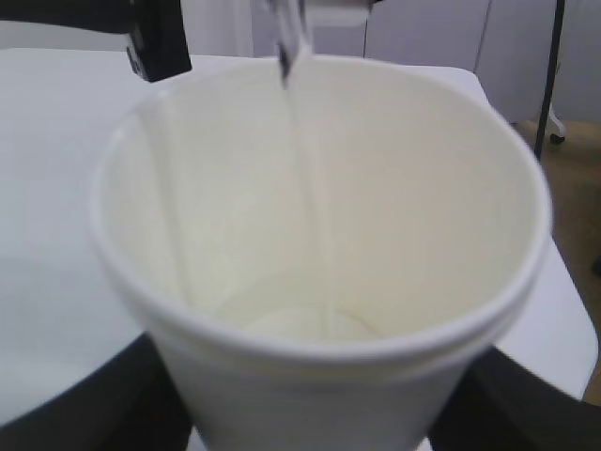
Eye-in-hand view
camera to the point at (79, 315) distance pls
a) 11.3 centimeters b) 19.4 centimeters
b

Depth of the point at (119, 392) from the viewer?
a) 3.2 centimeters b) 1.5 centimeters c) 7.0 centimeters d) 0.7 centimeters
c

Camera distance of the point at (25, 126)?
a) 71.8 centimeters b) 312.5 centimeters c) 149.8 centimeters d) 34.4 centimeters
d

